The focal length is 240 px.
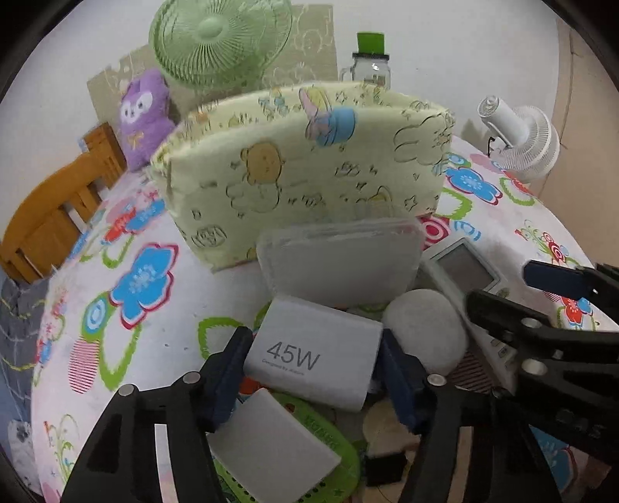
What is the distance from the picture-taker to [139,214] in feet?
0.833

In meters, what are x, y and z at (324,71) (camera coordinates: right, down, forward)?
(0.028, -0.463, 0.410)

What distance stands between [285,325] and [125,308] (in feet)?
0.517

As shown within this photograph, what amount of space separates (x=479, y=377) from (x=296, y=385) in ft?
0.347

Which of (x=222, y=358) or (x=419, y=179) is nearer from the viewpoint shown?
(x=222, y=358)

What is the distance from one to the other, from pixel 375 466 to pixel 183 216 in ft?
0.547

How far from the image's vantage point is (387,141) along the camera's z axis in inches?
4.81

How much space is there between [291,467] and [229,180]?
0.441 feet

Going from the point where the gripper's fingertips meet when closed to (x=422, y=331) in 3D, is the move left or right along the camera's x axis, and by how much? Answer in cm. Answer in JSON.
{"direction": "right", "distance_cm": 5.6}

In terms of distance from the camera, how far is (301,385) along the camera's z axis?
96 mm

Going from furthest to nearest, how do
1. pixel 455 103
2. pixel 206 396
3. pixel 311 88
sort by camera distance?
1. pixel 455 103
2. pixel 311 88
3. pixel 206 396

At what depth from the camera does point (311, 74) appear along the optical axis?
41.2 cm

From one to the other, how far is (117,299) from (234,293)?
129mm

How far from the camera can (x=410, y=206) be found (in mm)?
170

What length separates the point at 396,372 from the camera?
8.2 cm

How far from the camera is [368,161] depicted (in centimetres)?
13.1

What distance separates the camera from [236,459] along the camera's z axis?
6.8cm

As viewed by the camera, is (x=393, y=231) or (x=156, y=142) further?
(x=156, y=142)

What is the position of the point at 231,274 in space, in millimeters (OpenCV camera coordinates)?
(-61, 3, 172)

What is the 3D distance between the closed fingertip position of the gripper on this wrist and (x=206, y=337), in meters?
0.071

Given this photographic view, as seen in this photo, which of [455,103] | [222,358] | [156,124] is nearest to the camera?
[222,358]

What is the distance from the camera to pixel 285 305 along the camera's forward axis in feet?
0.391

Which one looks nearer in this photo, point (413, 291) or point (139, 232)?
point (413, 291)

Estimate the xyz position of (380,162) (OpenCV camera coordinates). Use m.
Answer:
(0.042, -0.067, 0.133)

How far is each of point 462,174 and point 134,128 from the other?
22.45 inches

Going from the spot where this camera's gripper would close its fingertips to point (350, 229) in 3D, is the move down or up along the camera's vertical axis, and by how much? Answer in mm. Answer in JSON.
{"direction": "up", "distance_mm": 54}

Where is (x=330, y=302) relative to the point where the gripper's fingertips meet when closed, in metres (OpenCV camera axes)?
(0.011, -0.016, 0.008)
